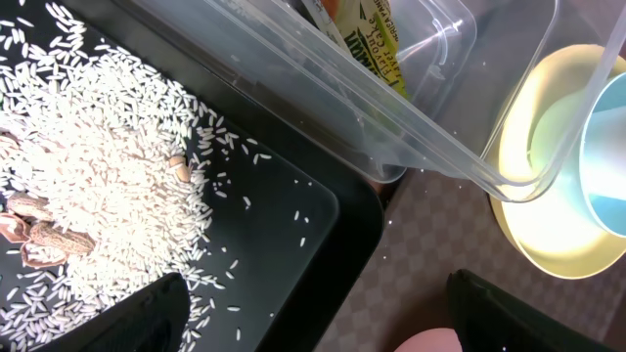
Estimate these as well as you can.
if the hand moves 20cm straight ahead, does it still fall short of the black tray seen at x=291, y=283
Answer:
no
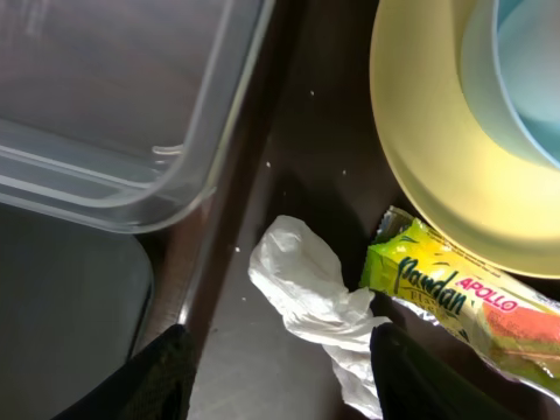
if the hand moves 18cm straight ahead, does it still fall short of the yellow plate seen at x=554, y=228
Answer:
no
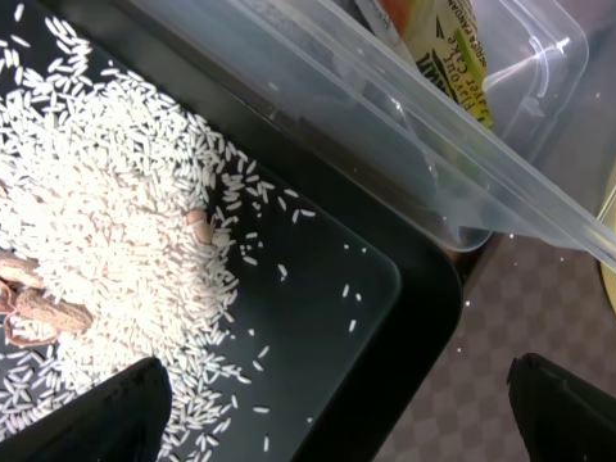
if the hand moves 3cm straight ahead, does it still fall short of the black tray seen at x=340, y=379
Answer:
yes
